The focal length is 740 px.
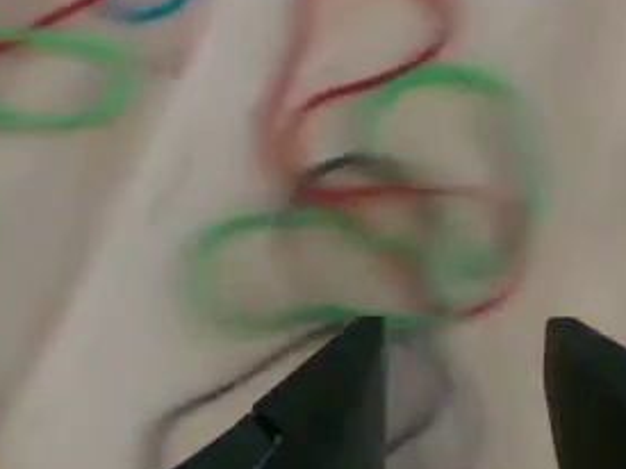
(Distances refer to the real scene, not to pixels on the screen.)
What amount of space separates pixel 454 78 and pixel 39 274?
13.1cm

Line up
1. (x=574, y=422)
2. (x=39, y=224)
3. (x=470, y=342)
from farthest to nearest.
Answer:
(x=39, y=224)
(x=470, y=342)
(x=574, y=422)

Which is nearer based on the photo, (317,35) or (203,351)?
(203,351)

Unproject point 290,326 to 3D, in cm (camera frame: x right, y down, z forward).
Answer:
(-0.5, 2.5, 20.1)

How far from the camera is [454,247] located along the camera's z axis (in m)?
0.205

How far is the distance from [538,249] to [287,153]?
0.077 meters

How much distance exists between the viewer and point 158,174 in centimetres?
22.0

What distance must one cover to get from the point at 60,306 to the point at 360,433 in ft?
0.502

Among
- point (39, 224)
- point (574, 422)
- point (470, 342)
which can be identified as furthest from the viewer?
point (39, 224)

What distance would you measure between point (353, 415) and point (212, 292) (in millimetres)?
136

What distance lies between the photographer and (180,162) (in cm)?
22.0

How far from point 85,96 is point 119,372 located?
0.084 metres

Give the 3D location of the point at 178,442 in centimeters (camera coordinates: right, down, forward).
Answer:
(-3.3, 5.3, 19.4)

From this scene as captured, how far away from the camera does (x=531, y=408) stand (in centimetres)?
18.9

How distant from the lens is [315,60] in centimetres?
22.9

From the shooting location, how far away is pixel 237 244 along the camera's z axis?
0.210 meters

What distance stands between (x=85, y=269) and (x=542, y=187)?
13.0 cm

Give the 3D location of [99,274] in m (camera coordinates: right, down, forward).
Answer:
(-0.057, 0.011, 0.211)

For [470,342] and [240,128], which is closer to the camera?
[470,342]

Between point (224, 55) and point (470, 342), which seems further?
point (224, 55)

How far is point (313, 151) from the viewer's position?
0.218m

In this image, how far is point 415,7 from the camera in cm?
23.3

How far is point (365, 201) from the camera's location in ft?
0.694
